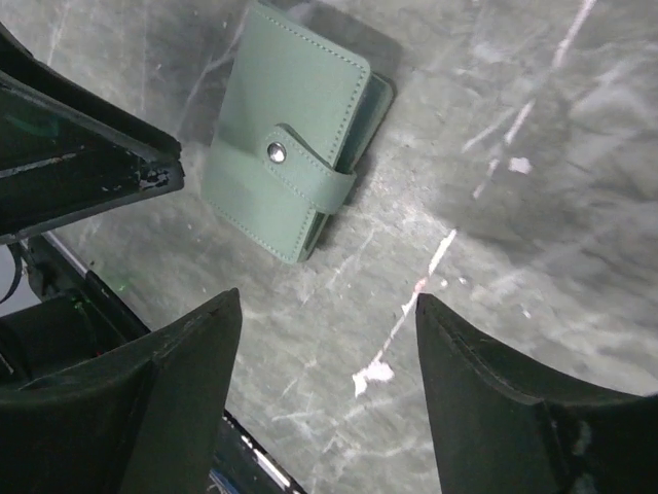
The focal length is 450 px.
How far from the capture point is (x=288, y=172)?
0.204 meters

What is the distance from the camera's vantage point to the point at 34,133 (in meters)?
0.169

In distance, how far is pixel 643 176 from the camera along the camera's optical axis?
0.144 m

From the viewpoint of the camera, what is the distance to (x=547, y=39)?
14.9 centimetres

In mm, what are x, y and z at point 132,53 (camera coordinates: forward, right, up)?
(280, -123, 121)

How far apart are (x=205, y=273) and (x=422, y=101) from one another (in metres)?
0.185

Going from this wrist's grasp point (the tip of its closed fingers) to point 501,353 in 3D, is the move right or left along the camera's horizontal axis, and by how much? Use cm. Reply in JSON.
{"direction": "right", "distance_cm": 3.6}

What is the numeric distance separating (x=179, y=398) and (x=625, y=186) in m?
0.152

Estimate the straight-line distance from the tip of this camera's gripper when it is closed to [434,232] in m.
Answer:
0.069

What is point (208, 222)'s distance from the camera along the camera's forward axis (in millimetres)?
283

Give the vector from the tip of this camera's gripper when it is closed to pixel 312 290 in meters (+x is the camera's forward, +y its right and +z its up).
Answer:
(0.097, -0.008, -0.006)

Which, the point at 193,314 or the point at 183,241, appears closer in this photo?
the point at 193,314

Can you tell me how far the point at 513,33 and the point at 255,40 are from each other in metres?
0.110

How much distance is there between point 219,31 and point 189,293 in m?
0.173

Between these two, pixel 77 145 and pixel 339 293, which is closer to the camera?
pixel 77 145

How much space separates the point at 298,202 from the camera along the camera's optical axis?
208mm

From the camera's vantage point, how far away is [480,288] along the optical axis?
0.619 ft

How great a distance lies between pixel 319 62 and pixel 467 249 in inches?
3.92

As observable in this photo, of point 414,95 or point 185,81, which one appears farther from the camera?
point 185,81

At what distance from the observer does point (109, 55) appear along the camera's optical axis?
0.295 m

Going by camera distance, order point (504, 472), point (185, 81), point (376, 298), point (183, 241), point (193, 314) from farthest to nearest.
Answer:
1. point (183, 241)
2. point (185, 81)
3. point (376, 298)
4. point (193, 314)
5. point (504, 472)

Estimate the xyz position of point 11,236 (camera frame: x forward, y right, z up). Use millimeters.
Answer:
(170, -120, 4)

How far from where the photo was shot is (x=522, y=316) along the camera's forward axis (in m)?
0.181

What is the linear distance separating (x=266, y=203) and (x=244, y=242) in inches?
2.18

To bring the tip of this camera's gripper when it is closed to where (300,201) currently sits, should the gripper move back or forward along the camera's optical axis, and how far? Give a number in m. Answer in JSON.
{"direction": "forward", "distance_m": 0.058}

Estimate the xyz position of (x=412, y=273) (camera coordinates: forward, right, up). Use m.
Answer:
(0.206, 0.039, -0.012)

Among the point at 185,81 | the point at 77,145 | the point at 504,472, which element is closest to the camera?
the point at 504,472
